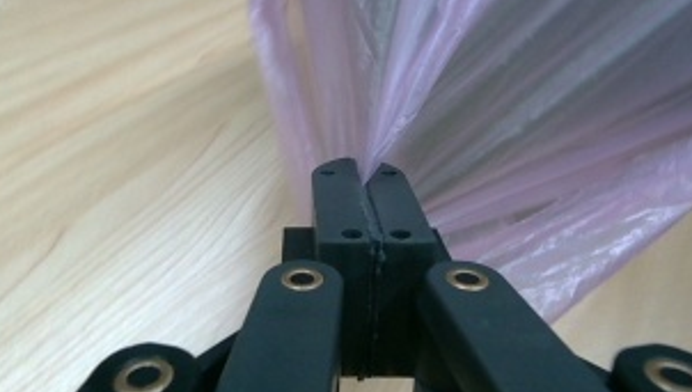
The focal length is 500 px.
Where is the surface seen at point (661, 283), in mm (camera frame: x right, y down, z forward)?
(161, 45, 265)

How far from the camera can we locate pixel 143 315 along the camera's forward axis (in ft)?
0.684

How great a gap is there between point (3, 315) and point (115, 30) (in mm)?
236

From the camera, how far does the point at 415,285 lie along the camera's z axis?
8.8cm

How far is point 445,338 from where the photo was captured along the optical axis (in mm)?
70

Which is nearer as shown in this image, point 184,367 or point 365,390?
point 184,367

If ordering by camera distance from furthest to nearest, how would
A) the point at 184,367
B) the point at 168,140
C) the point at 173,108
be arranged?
the point at 173,108 > the point at 168,140 > the point at 184,367

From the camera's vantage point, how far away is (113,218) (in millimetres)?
240

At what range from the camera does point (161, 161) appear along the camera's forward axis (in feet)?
0.893

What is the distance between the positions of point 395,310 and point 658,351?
0.039 m

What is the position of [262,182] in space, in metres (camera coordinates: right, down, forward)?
(-0.047, -0.008, 0.273)

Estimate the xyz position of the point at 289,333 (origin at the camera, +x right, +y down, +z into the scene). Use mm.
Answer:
(-7, 18, 64)

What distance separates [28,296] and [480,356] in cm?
21.2

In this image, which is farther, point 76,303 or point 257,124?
point 257,124

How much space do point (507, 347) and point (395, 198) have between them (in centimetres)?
4.7

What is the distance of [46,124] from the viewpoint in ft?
0.916

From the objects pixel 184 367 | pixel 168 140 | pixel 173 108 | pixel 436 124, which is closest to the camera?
pixel 184 367

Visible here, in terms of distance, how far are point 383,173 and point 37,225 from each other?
7.51 inches

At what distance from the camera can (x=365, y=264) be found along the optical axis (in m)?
0.086

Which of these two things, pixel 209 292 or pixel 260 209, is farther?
pixel 260 209

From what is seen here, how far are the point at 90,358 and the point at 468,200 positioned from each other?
15.8cm

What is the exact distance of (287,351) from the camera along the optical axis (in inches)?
2.40

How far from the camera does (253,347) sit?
0.201ft
